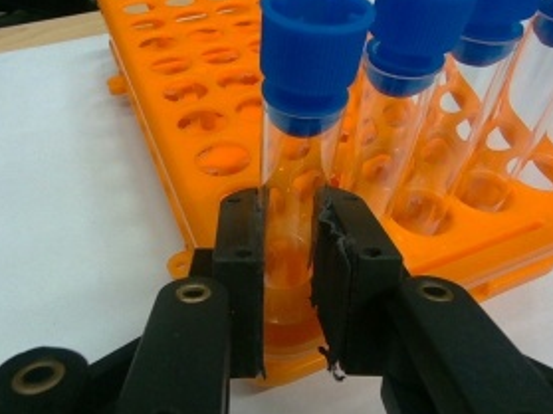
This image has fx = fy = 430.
> From the orange rack at [205, 102], how far is the corner test tube at [304, 123]?
Somewhere around 0.109 m.
> Which is closest to the camera between the orange rack at [205, 102] and the corner test tube at [304, 123]?
It's the corner test tube.
> Please determine how far apart the point at [222, 240] and the point at [552, 48] are.
They're about 0.084 m apart.
> Range to the point at [534, 331]?
About 0.156 m from the camera.
> Tell me the distance from the viewpoint to the point at [222, 240].
It's roughly 0.082 m from the lens.
> Check the photo: how much farther is the point at [84, 203] than the point at [552, 48]?
By about 0.095 m.
> Find out if the point at [183, 222] is farther than 0.08 m from the camera
yep
